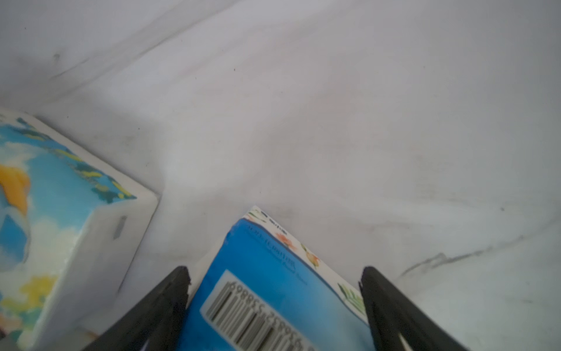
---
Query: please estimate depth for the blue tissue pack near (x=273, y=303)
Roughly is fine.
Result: 3 inches
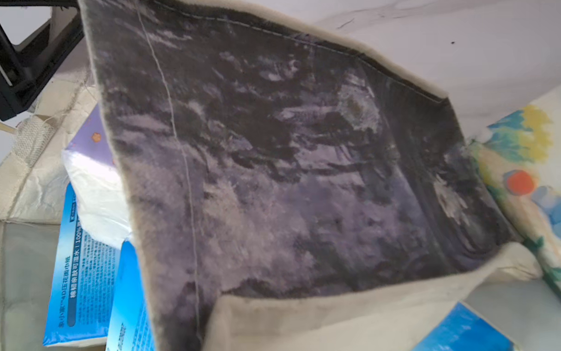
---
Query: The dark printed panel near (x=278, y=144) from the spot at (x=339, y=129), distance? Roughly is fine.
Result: 2 inches
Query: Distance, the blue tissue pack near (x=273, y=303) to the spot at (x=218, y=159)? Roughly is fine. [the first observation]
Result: 4 inches
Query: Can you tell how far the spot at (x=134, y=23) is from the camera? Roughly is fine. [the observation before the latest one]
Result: 6 inches
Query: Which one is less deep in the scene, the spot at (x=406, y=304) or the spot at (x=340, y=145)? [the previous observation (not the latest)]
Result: the spot at (x=406, y=304)
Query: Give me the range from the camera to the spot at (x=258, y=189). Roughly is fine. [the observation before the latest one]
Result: 6 inches
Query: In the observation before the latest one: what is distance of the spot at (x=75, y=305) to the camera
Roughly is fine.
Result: 5 inches
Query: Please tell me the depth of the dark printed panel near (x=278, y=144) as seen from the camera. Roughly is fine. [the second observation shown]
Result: 6 inches
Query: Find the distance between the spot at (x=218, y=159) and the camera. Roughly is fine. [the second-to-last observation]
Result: 6 inches
